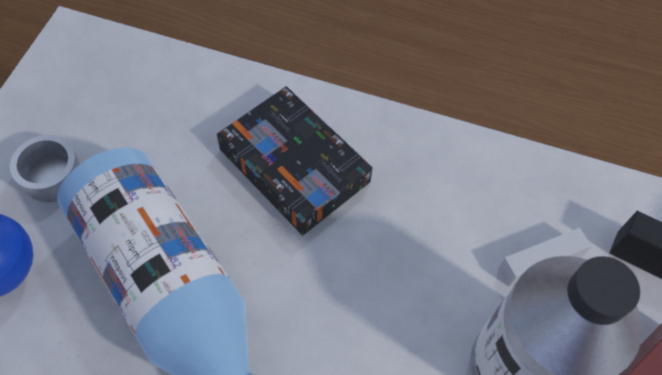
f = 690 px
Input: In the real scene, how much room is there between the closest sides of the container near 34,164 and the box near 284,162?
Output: approximately 4 inches
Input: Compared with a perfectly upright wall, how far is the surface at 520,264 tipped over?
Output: approximately 90 deg
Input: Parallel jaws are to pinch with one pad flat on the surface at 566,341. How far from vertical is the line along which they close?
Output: approximately 54 deg
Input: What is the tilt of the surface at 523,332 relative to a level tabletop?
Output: approximately 54 deg
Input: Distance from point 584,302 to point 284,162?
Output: approximately 9 inches
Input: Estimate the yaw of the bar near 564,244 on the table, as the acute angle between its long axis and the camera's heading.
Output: approximately 64 deg
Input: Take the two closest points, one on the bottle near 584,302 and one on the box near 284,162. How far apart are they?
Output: approximately 5 inches
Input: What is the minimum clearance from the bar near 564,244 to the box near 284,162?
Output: approximately 4 inches
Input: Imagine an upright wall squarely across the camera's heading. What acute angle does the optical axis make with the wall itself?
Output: approximately 29 deg
